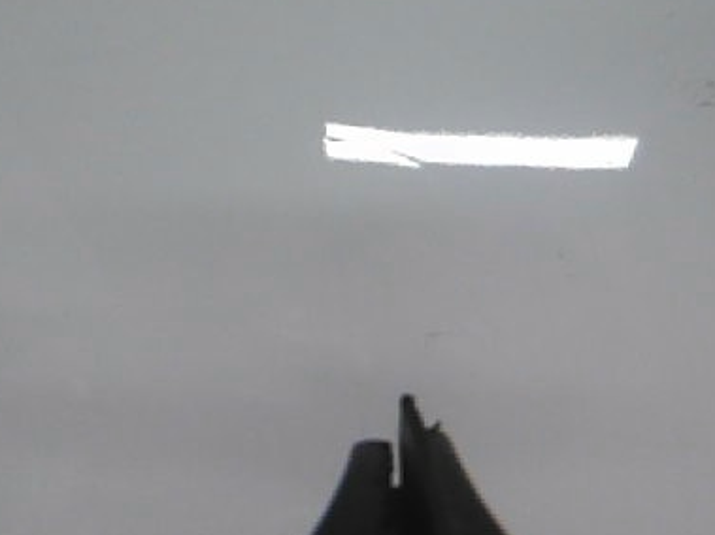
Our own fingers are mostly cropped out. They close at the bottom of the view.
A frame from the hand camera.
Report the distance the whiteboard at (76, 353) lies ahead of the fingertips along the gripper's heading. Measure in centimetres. 20.7 cm in the pointing direction.
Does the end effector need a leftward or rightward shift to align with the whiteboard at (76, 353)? Left, I think.
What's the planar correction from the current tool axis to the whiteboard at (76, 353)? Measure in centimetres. Shift 11.8 cm left and 8.2 cm down.
